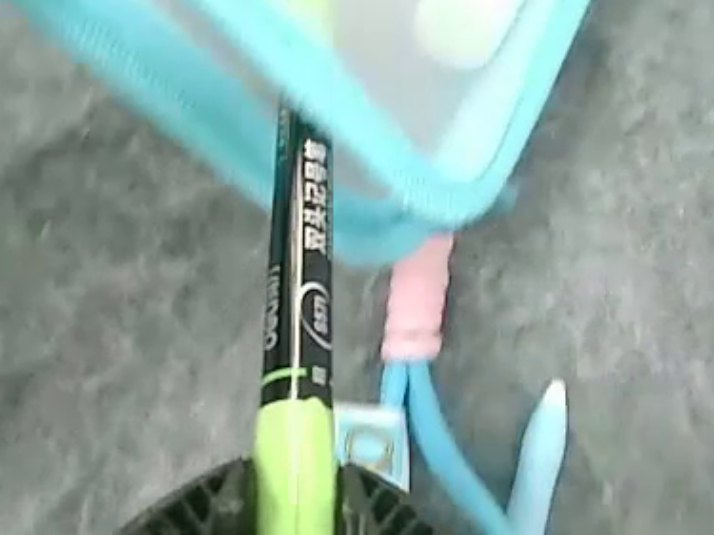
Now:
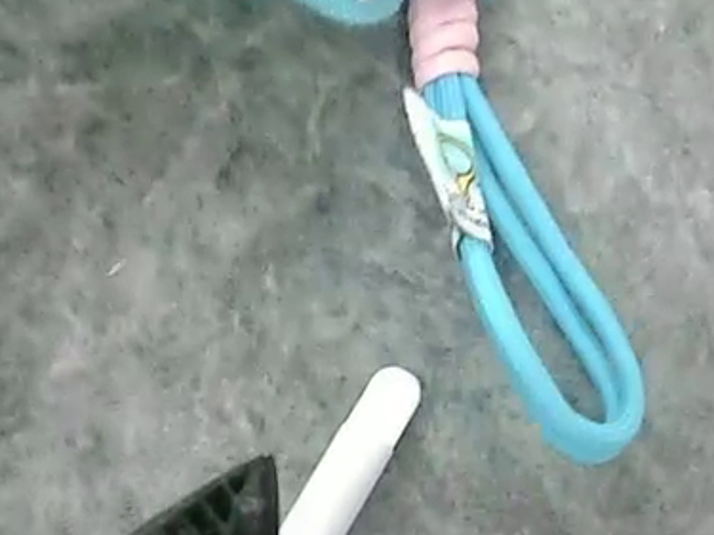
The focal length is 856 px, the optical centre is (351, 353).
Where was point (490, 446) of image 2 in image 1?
out of view
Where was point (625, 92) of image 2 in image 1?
[640, 271]
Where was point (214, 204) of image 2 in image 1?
hidden
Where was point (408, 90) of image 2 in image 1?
moved
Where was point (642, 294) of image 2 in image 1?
[635, 452]
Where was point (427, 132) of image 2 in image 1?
moved
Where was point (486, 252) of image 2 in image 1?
moved
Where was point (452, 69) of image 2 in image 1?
moved
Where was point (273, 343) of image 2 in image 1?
hidden
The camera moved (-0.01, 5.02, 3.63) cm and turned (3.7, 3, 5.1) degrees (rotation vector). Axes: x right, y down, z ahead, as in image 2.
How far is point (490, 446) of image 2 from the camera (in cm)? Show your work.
Same point in image 1: out of view, so can't triangulate
Estimated depth ~ 18.9 cm
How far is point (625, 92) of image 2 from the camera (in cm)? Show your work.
Same point in image 1: (640, 271)
Lens distortion: small
Corrected for the turn = (640, 271) rotated by (-3.7, -3, -5.1) degrees = (584, 304)
Shift in y = 304 - 92 = 212 px
Pixels from centre = 304 - 353 = -49 px
Depth = (focal length * move down - pixels from centre * move ahead) / shift = (856 * 5.02 - (-49) * 3.63) / 212 = (4297.12 - (-177.87)) / 212 = 4474.99 / 212 = 21.1 cm
